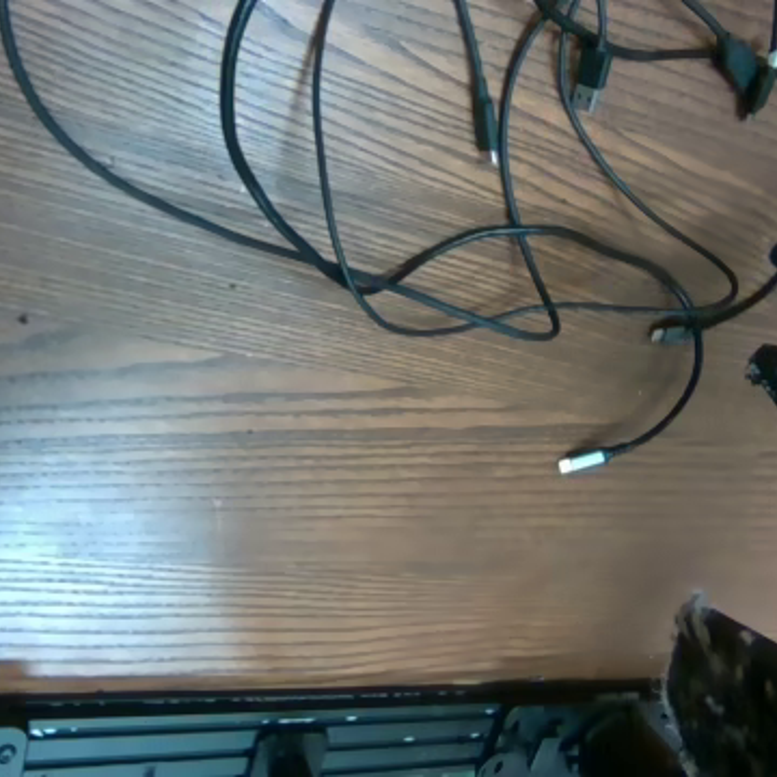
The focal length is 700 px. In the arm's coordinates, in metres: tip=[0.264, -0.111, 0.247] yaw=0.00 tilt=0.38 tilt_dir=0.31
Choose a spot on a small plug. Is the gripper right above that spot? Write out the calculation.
Small plug: pixel (592, 72)
Going straight down, the gripper lands at: (139, 284)
Offset right in the picture ≈ 0.226 m
Offset up in the picture ≈ 0.098 m
Picture right, in the arm's axes = (cos(yaw), sin(yaw)) = (cos(0.00), sin(0.00)) = (1.000, 0.000)
Picture up, in the arm's axes = (-sin(yaw), cos(yaw)) = (0.000, 1.000)
Move = offset right * picture right + offset up * picture up = 0.226 * (1.000, 0.000) + 0.098 * (0.000, 1.000) = (0.226, 0.098) m
Target = tip + move = (0.264, -0.111) + (0.226, 0.098) = (0.490, -0.013) m
Distance to move = sqrt(0.226^2 + 0.098^2) = 0.246 m
Lined up (within 0.02 m)? 0.246 >= 0.02, so no
